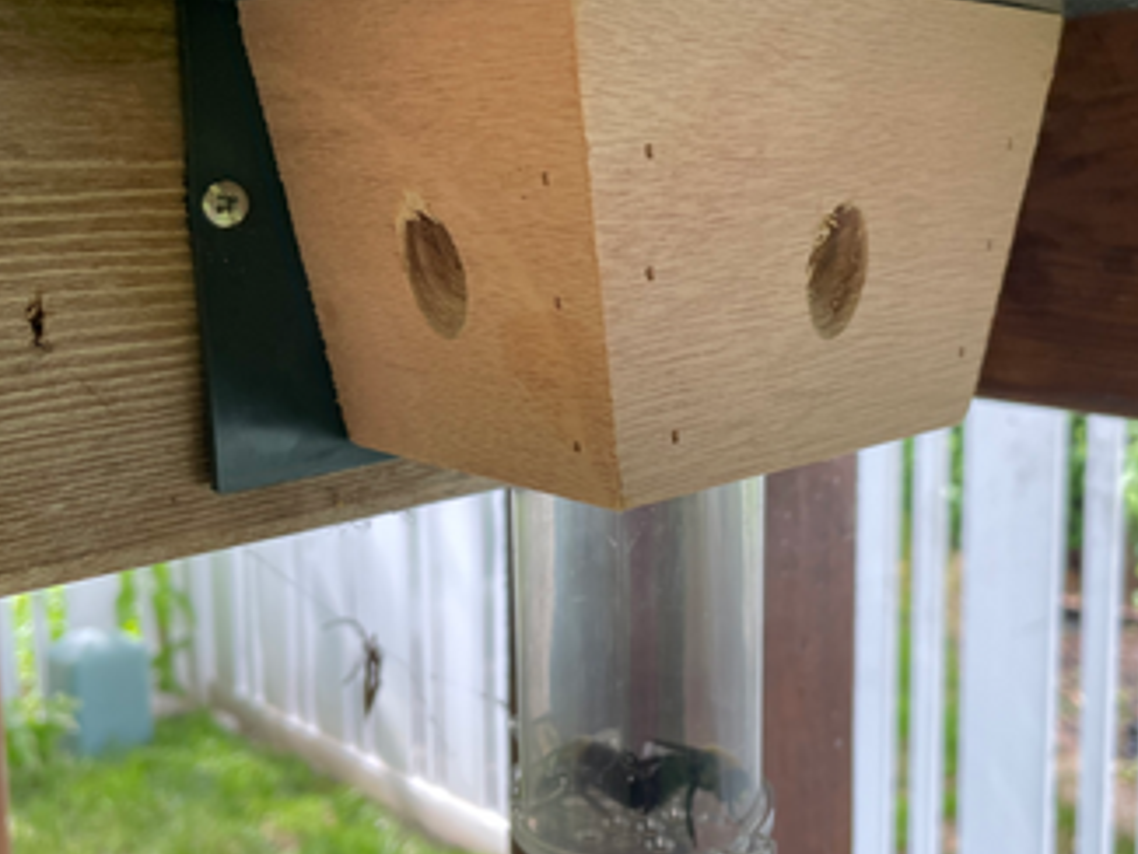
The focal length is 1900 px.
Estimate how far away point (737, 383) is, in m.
0.28
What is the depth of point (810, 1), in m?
0.27
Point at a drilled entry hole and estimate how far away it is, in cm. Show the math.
Position in the image: (838, 271)
Endpoints: (828, 337), (845, 204)
Apparent size = sqrt((845 - 828)^2 + (337 - 204)^2) = 134 px
True size ≈ 2.2 cm
Depth = focal length * true size / apparent size = 1900 * 2.2 / 134 = 31.2 cm
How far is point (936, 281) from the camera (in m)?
0.32
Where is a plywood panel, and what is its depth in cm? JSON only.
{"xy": [768, 187], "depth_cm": 27.6}
